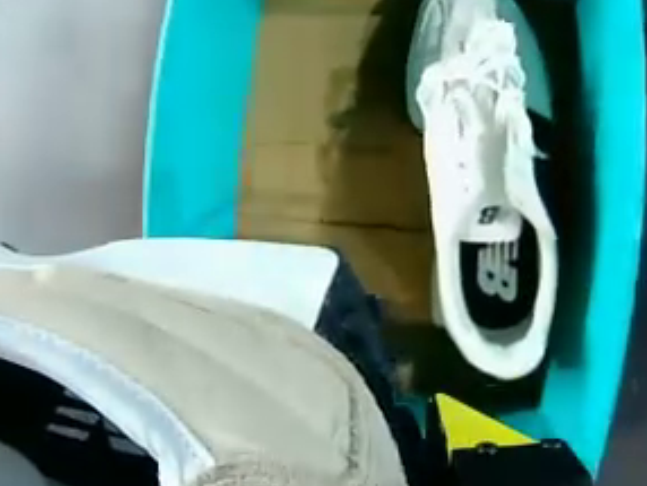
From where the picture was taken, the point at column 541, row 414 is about 34.9 centimetres away.
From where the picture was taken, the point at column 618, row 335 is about 23.9 centimetres away.
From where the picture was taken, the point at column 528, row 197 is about 26.8 centimetres away.
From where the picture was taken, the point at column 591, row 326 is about 27.9 centimetres away.
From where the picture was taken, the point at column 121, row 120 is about 46.2 centimetres away.
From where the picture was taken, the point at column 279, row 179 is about 40.5 centimetres away.
